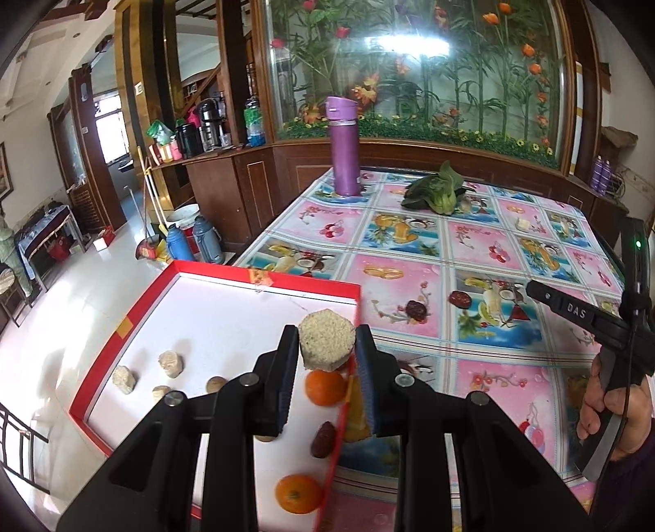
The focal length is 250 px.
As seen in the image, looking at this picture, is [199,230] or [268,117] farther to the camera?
[199,230]

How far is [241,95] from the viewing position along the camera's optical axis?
4.083ft

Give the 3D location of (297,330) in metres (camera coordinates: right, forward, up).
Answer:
(-0.013, 0.115, -0.028)

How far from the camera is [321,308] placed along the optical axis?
0.930 ft

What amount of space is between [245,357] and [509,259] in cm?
40.8

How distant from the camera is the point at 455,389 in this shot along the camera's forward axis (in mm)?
194

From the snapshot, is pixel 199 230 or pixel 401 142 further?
pixel 199 230

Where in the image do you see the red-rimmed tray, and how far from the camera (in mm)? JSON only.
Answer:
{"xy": [123, 327], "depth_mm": 221}

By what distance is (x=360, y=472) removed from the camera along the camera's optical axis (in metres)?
0.146

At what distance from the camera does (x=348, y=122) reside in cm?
44.8

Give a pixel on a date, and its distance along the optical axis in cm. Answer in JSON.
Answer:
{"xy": [324, 439], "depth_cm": 16.0}

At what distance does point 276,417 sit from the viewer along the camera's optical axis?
6.7 centimetres

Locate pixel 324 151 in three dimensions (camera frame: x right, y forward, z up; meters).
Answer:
(0.000, 1.288, 0.654)

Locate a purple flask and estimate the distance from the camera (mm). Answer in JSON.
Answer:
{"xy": [345, 145], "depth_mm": 482}

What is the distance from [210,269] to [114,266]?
8.044 ft

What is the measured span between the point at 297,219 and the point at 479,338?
359mm

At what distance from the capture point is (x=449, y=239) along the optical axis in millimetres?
385

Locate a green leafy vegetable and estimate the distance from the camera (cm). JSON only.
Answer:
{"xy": [436, 192], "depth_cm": 43.0}

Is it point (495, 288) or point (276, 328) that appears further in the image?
point (495, 288)

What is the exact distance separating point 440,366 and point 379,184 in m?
0.484

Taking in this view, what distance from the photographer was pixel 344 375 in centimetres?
19.4
